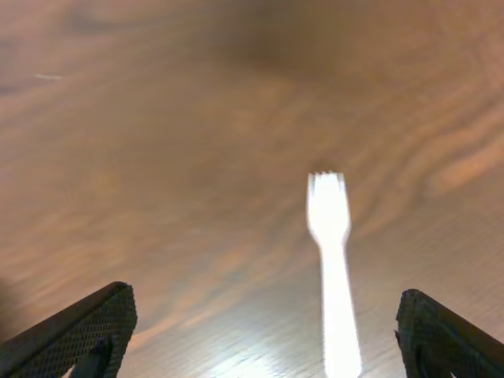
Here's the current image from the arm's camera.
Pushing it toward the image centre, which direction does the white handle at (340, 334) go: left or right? left
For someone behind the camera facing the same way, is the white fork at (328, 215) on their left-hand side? no
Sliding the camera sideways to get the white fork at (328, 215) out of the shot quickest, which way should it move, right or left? left
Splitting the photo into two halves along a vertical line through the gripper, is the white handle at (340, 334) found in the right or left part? right
